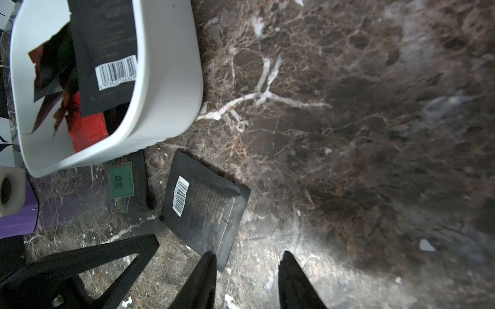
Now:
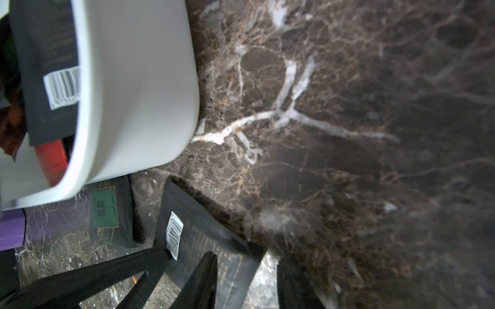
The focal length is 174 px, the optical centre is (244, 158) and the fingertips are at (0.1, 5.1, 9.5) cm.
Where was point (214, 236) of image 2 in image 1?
[213, 187]
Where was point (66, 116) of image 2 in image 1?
[110, 94]
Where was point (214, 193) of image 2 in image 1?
[213, 157]
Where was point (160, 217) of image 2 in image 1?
[169, 182]
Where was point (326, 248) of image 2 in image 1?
[291, 185]
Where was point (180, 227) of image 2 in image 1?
[186, 187]
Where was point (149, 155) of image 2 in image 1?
[169, 122]
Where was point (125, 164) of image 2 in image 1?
[154, 126]
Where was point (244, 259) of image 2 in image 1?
[236, 199]
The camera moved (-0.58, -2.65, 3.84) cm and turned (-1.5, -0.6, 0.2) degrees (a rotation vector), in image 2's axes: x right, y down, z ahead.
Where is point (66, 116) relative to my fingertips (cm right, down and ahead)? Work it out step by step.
In image 1: (110, 94)
Lens distortion: small
Without the rotation = (110, 94) rotated by (1.5, 0.6, -0.2) degrees = (111, 90)
Disparity in x = 111 − 66 = 45 px
Pixels from centre = 111 − 244 = -133 px
Depth = (focal length × move right − pixels from centre × move ahead) ÷ disparity = (174 × (-0.58) − (-133) × 3.84) ÷ 45 = (-100.92 − (-510.72)) ÷ 45 = 409.8 ÷ 45 = 9.1 cm
Right of the camera = (x − centre x) × depth ÷ focal length = (66 − 244) × 9.1 ÷ 174 = -9.3 cm
Down from the camera = (y − centre y) × depth ÷ focal length = (116 − 158) × 9.1 ÷ 174 = -2.2 cm
Offset = (right, down, depth) − fingertips = (-9.3, -2.2, 9.1) − (0.1, 5.1, 9.5) = (-9.4, -7.3, -0.4) cm
Between the fingers? no
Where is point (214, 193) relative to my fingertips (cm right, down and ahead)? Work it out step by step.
In image 1: (213, 157)
Lens distortion: small
Without the rotation = (213, 157) rotated by (1.5, 0.6, -0.2) degrees = (215, 153)
Disparity in y = 153 − 193 = -40 px
Pixels from centre = 153 − 158 = -5 px
Depth = (focal length × move down − pixels from centre × move ahead) ÷ disparity = (174 × (-2.65) − (-5) × 3.84) ÷ (-40) = (-461.1 − (-19.2)) ÷ (-40) = -441.9 ÷ (-40) = 11.0 cm
Right of the camera = (x − centre x) × depth ÷ focal length = (214 − 244) × 11.0 ÷ 174 = -1.9 cm
Down from the camera = (y − centre y) × depth ÷ focal length = (193 − 158) × 11.0 ÷ 174 = 2.2 cm
Offset = (right, down, depth) − fingertips = (-1.9, 2.2, 11.0) − (0.1, 5.1, 9.5) = (-2.0, -2.9, 1.5) cm
Between the fingers? no
